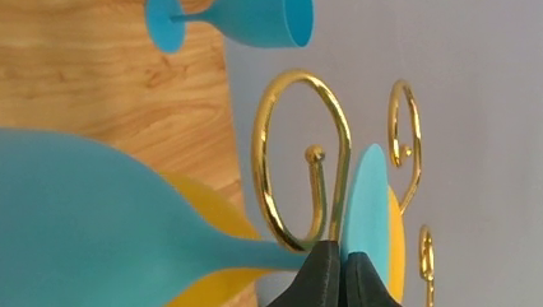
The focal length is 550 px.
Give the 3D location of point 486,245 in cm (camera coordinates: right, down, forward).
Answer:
(31.2, 13.3, 76.2)

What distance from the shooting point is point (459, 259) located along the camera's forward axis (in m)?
0.784

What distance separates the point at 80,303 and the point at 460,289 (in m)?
0.734

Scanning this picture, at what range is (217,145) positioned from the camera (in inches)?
29.91

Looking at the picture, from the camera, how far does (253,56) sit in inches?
33.13

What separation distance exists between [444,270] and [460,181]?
14.5 centimetres

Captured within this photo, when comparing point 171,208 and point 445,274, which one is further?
point 445,274

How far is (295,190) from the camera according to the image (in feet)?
2.825

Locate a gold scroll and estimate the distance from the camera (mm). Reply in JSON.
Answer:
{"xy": [302, 124], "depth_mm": 831}

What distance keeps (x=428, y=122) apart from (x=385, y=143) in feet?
0.230

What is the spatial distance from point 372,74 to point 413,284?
325 mm

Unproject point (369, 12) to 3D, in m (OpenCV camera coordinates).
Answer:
(0.135, -0.193, 0.752)

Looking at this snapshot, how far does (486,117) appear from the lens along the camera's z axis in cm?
71.9

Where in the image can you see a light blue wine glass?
(8, 238)

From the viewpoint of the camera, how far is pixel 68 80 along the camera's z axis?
1.704 feet

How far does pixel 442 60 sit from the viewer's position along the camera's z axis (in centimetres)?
72.5

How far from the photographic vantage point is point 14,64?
46.7 centimetres

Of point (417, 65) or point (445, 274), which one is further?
point (445, 274)

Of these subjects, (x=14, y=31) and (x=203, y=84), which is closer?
(x=14, y=31)
